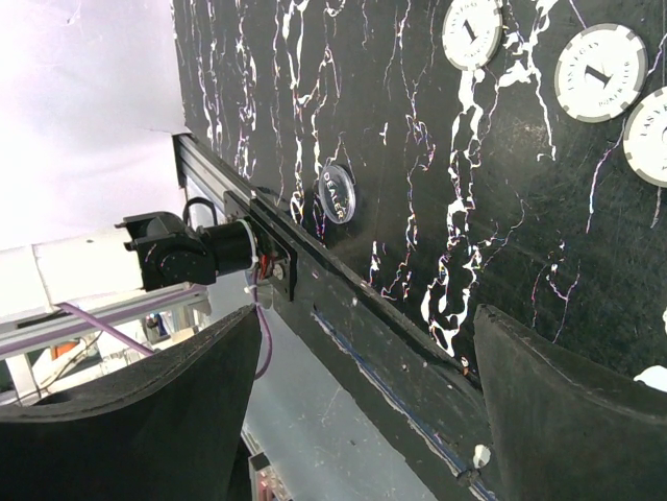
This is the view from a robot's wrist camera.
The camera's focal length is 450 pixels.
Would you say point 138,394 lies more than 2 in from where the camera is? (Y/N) Y
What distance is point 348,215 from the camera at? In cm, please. approximately 38.4 cm
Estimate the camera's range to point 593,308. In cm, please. approximately 21.4 cm
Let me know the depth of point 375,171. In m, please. approximately 0.341 m
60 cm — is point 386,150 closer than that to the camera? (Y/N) Y
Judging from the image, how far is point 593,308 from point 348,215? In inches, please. approximately 8.4 in
